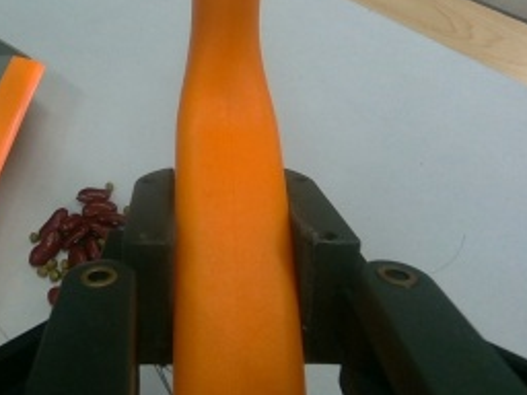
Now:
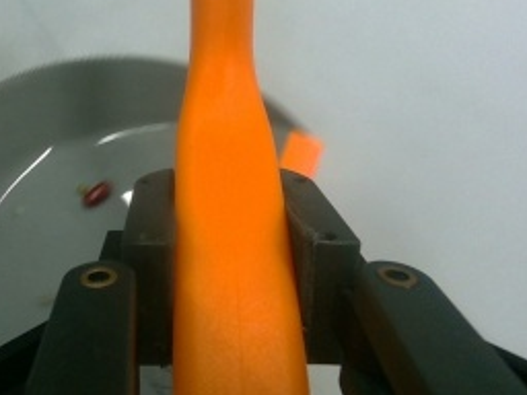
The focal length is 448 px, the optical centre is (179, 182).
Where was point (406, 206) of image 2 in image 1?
[115, 176]
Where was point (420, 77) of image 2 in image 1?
[148, 62]
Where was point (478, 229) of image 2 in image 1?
hidden
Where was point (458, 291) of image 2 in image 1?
hidden
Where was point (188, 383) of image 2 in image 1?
on the gripper
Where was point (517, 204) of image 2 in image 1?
hidden
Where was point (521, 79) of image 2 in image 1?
hidden
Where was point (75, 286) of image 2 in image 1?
on the gripper
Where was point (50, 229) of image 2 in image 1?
out of view
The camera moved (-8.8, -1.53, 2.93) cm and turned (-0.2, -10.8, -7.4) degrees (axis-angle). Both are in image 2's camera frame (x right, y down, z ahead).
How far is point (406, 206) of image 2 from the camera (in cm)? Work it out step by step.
Same point in image 1: (115, 176)
Lens distortion: small
With the camera's turn undone = (115, 176) rotated by (0.2, 10.8, 7.4) degrees = (201, 172)
Disparity in x = 201 - 406 = -205 px
Pixels from centre = 201 - 179 = 22 px
Depth = (focal length * move right - pixels from centre * move ahead) / disparity = (448 * (-8.8) - 22 * 2.93) / (-205) = (-3942.4 - 64.46) / (-205) = -4006.86 / (-205) = 19.5 cm
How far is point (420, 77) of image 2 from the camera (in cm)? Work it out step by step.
Same point in image 1: (148, 62)
Lens distortion: small
With the camera's turn undone = (148, 62) rotated by (0.2, 10.8, 7.4) degrees = (249, 62)
Disparity in x = 249 - 420 = -171 px
Pixels from centre = 249 - 179 = 70 px
Depth = (focal length * move right - pixels from centre * move ahead) / disparity = (448 * (-8.8) - 70 * 2.93) / (-171) = (-3942.4 - 205.1) / (-171) = -4147.5 / (-171) = 24.3 cm
